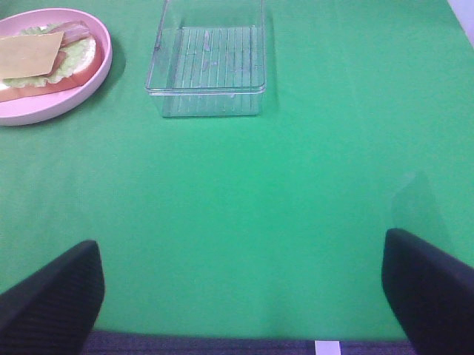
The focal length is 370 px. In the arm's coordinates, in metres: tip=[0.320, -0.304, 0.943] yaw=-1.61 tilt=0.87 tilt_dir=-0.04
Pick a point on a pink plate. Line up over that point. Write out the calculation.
Pink plate: pixel (35, 109)
Spot straight below the gripper: (230, 326)
Offset right in the picture ≈ -0.236 m
Offset up in the picture ≈ 0.245 m
Picture right, in the arm's axes = (cos(yaw), sin(yaw)) = (cos(-1.61), sin(-1.61)) = (-0.039, -0.999)
Picture up, in the arm's axes = (-sin(yaw), cos(yaw)) = (0.999, -0.039)
Move = offset right × picture right + offset up × picture up = -0.236 × (-0.039, -0.999) + 0.245 × (0.999, -0.039) = (0.254, 0.226) m
Target = tip + move = (0.320, -0.304) + (0.254, 0.226) = (0.574, -0.078) m
Distance to move = √(0.254² + 0.226²) = 0.340 m
Lined up to begin with (within 0.02 m)? 0.340 ≥ 0.02, so no
